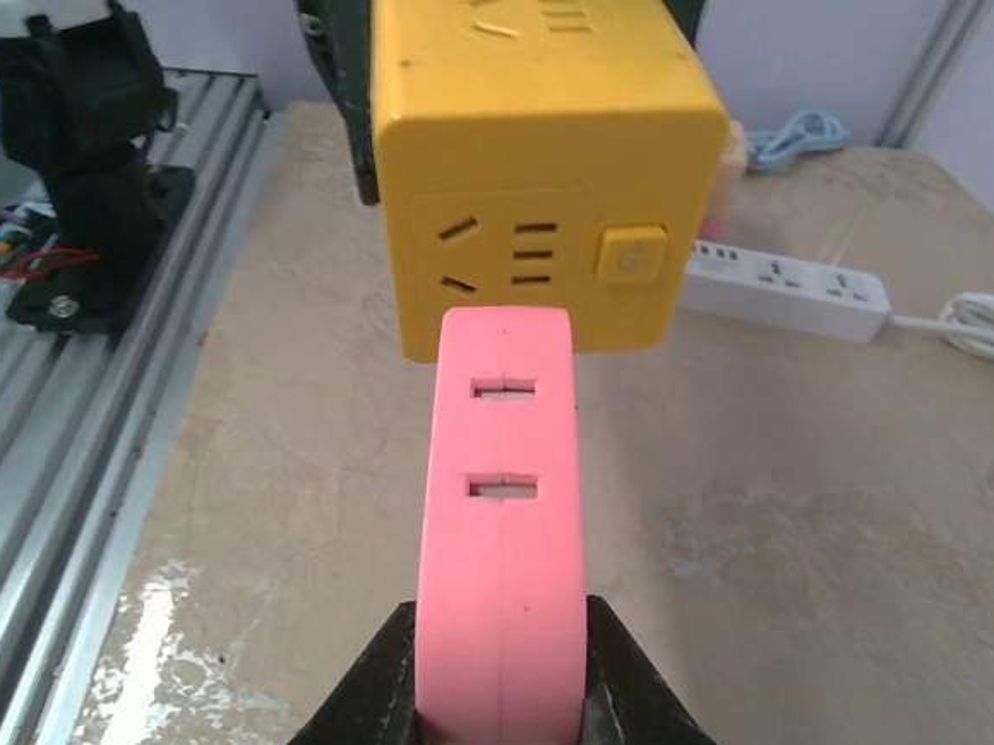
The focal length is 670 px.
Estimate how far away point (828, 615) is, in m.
0.334
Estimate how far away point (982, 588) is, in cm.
35.5
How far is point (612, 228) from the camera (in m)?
0.123
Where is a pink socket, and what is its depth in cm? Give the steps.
Pixel: (502, 637)
Edge pixels: (422, 547), (581, 547)
Span in pixels = 581 − 422 = 159 px
True span ≈ 1.6 cm
Depth = focal length × true span / span in pixels = 670 × 1.6 / 159 = 6.7 cm
